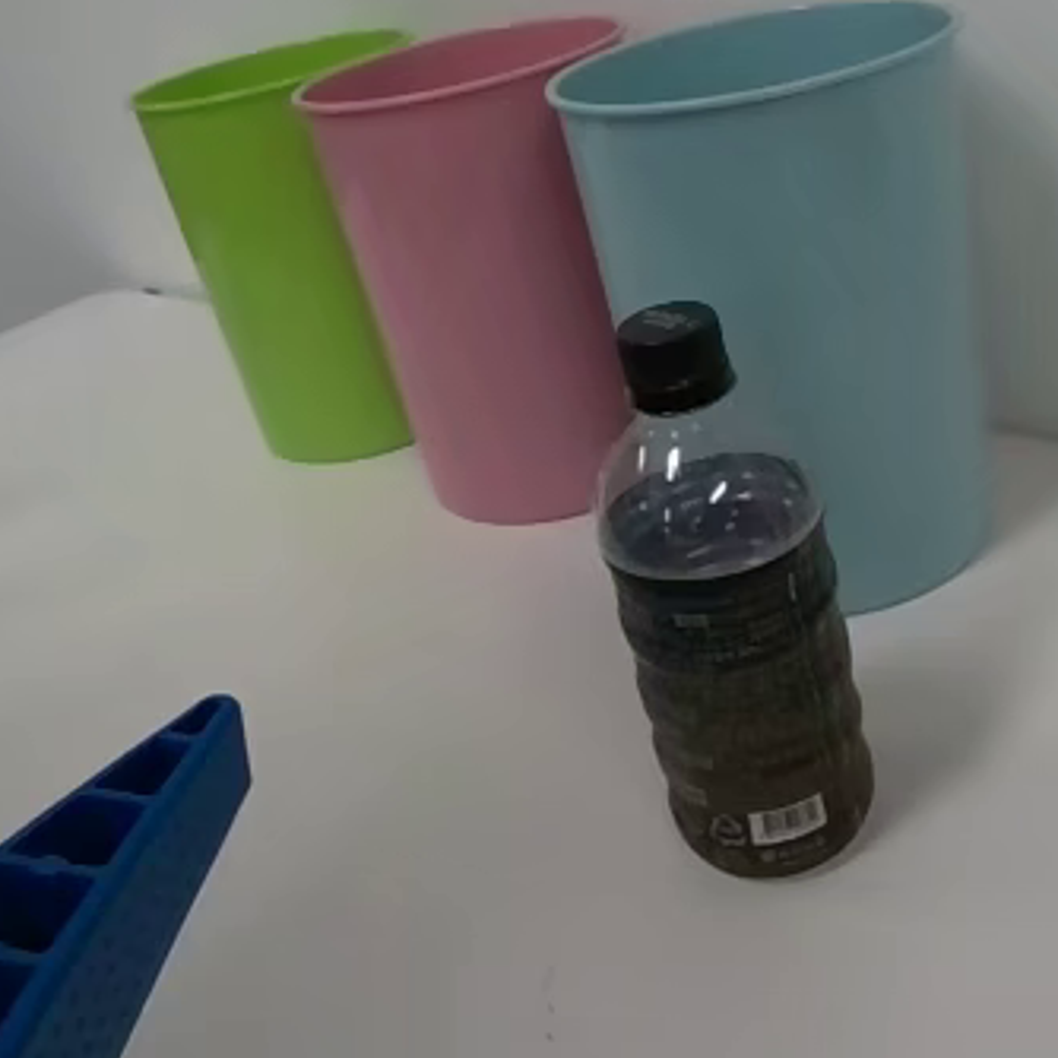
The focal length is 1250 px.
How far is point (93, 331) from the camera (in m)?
1.060
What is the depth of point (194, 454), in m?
0.788
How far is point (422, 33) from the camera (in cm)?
76.0
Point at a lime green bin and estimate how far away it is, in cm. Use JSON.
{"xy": [251, 201], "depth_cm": 66.6}
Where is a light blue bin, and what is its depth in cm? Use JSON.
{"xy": [825, 191], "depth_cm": 44.0}
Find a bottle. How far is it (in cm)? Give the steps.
Pixel: (720, 565)
Opposite edges: (623, 616), (831, 562)
Apparent size = √((831 − 623)² + (616 − 562)²) = 215 px
Physical size ≈ 6.3 cm
Depth = focal length × physical size ÷ apparent size = 1250 × 6.3 ÷ 215 = 36.6 cm
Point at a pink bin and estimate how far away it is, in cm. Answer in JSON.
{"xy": [467, 226], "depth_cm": 56.4}
